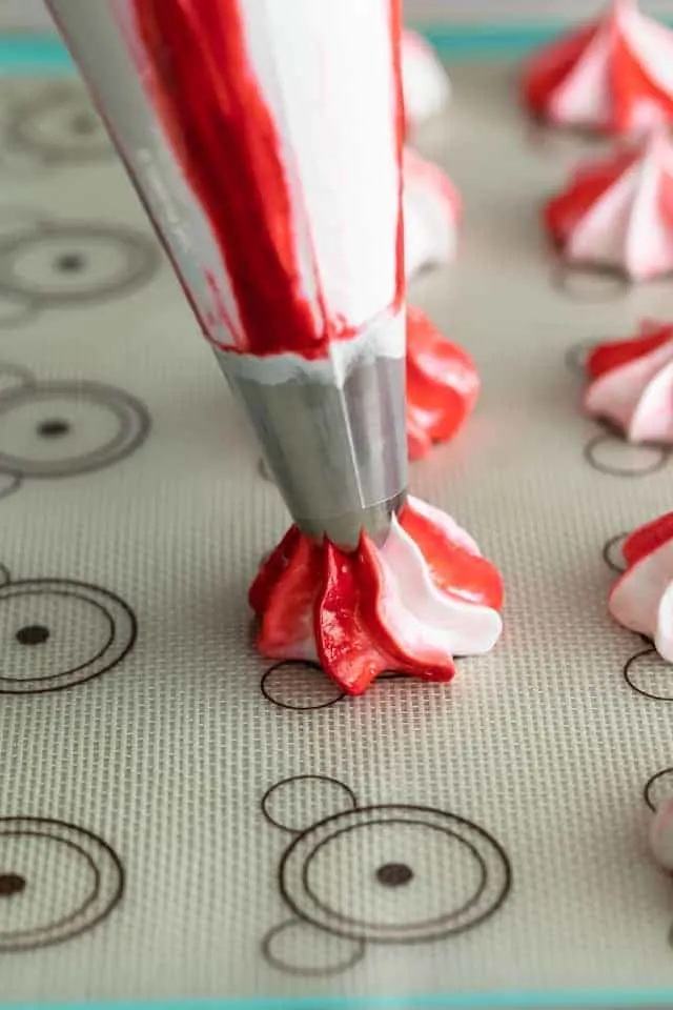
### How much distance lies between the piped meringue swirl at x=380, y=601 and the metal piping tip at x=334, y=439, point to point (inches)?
1.2

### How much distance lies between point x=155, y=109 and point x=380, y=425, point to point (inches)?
2.7

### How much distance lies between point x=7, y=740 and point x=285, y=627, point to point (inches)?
1.9

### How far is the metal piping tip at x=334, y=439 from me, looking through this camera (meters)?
0.389

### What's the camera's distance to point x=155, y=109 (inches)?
13.8

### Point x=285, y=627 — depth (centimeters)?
41.4

